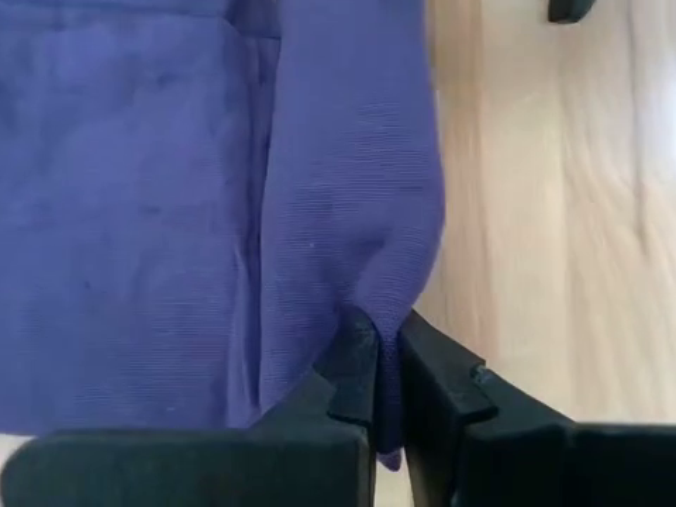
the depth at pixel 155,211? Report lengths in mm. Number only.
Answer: 128
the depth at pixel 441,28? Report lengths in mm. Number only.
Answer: 145
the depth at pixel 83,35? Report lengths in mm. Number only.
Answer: 133
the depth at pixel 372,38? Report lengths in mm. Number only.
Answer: 124
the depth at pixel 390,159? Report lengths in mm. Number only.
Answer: 117
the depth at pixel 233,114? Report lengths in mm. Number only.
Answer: 134
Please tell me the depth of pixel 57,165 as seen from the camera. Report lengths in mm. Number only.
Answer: 128
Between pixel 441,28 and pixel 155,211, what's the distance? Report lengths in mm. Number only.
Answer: 105
